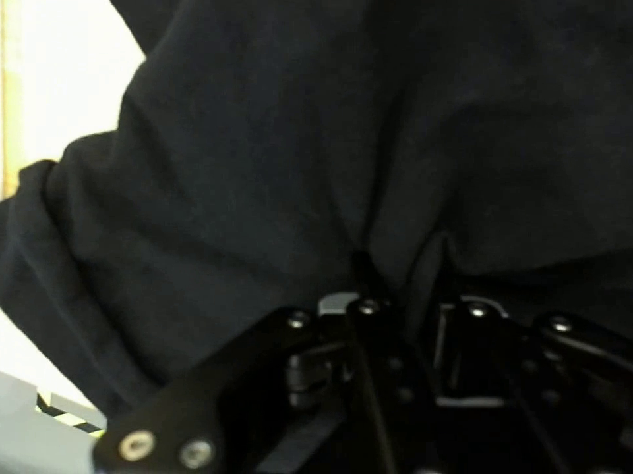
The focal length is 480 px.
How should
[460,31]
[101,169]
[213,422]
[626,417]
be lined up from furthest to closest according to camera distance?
[101,169] > [460,31] > [626,417] > [213,422]

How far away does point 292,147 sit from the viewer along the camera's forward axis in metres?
0.150

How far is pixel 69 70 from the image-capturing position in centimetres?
17.9

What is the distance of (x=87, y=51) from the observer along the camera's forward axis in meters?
0.176

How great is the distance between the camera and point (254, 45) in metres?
0.144

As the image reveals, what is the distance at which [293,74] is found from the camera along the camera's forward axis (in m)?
0.142

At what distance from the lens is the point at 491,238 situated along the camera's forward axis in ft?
0.496

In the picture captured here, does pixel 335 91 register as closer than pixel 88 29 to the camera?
Yes

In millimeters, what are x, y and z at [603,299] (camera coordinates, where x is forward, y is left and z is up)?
(154, -91, -20)

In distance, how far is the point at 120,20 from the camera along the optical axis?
0.558 ft

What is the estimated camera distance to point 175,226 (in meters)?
0.165

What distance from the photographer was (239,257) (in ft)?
0.535

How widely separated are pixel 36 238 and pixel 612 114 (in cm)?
18.8

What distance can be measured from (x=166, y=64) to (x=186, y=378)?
0.101 meters

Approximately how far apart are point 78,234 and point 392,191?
11.0cm

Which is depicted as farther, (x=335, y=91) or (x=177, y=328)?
(x=177, y=328)

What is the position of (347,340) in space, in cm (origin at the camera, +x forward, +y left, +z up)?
(11.5, -0.7, -2.5)

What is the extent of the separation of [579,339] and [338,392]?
0.059m

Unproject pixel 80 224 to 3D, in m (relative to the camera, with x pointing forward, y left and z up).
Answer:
(0.168, 0.082, 0.004)

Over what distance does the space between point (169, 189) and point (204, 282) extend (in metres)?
0.034

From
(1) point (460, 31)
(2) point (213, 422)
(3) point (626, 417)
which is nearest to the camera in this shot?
(2) point (213, 422)

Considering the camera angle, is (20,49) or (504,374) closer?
(504,374)

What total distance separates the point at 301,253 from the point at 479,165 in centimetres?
6.2
